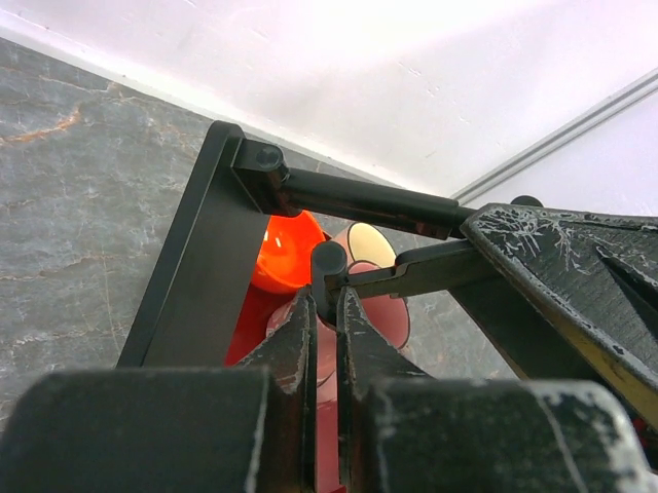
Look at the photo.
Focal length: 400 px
<question>how far between the orange bowl at [283, 251] and the stand at [328, 263]
Tell me briefly.</question>
<answer>About 0.275 meters apart.</answer>
<question>For this image, is the camera closer to the stand at [328, 263] or not, when compared with the orange bowl at [283, 251]? (yes/no)</question>
<answer>Yes.</answer>
<question>How far is pixel [577, 292] from where the picture was taken? Tell me briefly.</question>
<answer>It's about 0.110 meters away.</answer>
<question>what depth is the pink cup at [374, 307] at
Tell me briefly.</question>
<answer>Somewhere near 0.383 meters.</answer>
